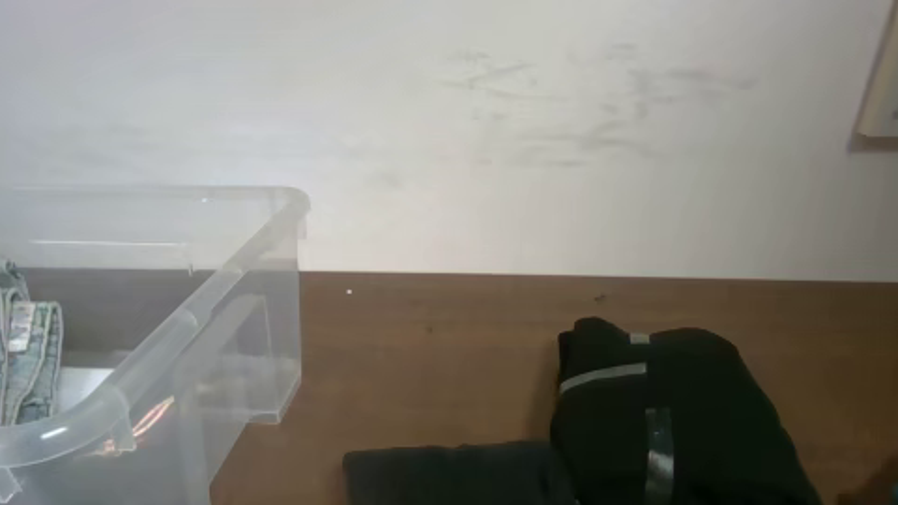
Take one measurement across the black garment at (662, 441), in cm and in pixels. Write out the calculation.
Real span ≈ 12.3 cm
Endpoints: (552, 430), (795, 456)
Span in the image = √((795 - 552)² + (456 - 430)²) = 244 px
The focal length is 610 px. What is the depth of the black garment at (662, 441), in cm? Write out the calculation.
Depth = focal length × real span / span in the image = 610 × 12.3 / 244 = 30.8 cm
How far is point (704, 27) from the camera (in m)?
0.499
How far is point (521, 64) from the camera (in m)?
0.526
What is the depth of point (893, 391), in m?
0.438
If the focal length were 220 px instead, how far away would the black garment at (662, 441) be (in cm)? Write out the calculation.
Depth = focal length × real span / span in the image = 220 × 12.3 / 244 = 11.1 cm
